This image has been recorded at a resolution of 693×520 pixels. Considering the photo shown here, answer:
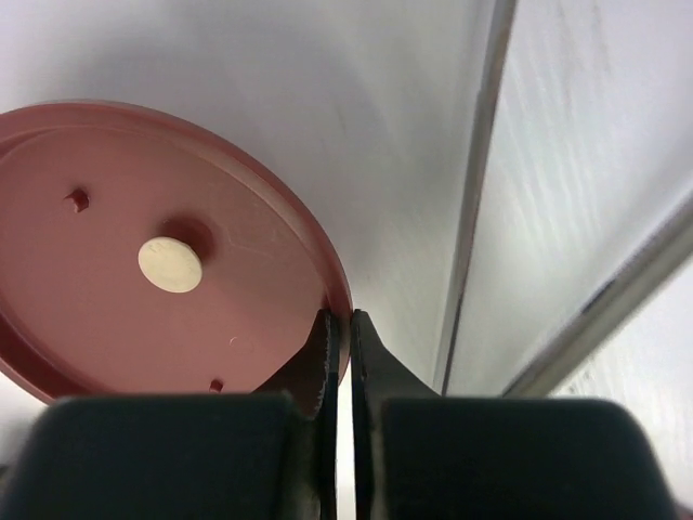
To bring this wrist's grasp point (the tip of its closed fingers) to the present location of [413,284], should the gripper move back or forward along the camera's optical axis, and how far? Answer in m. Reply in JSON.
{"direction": "forward", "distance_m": 0.031}

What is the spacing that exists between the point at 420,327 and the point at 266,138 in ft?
0.34

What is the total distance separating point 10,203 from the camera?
5.33 inches

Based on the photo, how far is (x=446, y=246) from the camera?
170mm

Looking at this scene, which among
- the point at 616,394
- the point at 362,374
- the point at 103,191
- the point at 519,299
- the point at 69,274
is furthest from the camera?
the point at 616,394

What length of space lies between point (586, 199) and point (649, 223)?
27 millimetres

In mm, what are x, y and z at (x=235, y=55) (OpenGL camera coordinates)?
(-39, 71, -142)

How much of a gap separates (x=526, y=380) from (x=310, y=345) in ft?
0.44

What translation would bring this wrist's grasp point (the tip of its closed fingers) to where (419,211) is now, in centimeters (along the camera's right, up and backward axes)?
(2.8, 4.0, -1.5)

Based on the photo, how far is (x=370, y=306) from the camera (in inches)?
7.37

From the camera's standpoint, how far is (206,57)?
5.65 inches

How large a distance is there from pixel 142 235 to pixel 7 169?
43 millimetres

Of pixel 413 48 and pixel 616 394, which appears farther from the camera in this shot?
pixel 616 394

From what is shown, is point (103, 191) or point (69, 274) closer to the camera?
point (103, 191)

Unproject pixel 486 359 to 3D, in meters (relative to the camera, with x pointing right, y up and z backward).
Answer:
(0.063, -0.044, -0.196)

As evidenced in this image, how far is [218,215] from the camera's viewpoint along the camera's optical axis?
0.419 ft

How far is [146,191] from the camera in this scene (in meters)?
0.13

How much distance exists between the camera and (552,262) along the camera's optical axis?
0.17m

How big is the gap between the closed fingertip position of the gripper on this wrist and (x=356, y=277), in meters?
0.04

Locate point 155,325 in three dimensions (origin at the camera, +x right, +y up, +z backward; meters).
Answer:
(-0.074, -0.023, -0.159)

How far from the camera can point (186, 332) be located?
6.27 inches

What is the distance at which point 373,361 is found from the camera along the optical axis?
0.10 meters

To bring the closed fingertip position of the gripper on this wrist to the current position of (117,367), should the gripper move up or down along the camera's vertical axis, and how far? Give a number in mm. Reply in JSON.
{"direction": "down", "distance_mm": 23}

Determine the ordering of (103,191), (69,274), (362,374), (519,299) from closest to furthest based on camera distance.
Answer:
(362,374) → (103,191) → (69,274) → (519,299)

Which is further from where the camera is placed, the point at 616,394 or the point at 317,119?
the point at 616,394

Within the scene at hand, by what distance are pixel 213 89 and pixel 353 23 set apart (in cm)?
5.3

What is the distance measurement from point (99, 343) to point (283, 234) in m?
0.10
